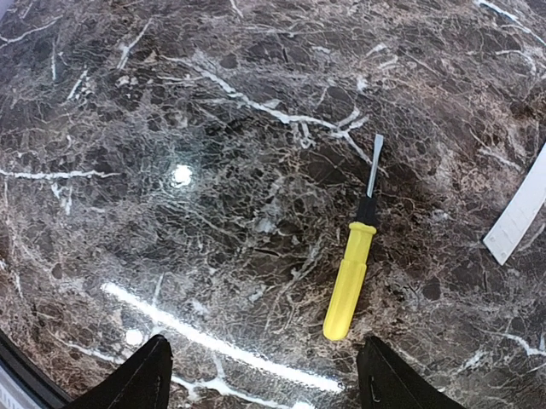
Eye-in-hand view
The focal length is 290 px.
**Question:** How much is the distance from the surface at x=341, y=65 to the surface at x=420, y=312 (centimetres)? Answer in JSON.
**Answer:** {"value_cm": 20.5}

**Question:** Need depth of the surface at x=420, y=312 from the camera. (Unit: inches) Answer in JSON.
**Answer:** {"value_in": 7.3}

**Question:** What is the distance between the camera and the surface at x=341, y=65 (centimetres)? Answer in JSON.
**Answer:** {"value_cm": 21.9}

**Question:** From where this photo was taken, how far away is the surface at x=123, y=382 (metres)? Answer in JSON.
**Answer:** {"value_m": 0.061}

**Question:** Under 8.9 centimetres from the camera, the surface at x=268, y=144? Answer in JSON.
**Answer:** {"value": false}

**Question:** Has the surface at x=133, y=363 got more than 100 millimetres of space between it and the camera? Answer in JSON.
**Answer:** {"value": false}

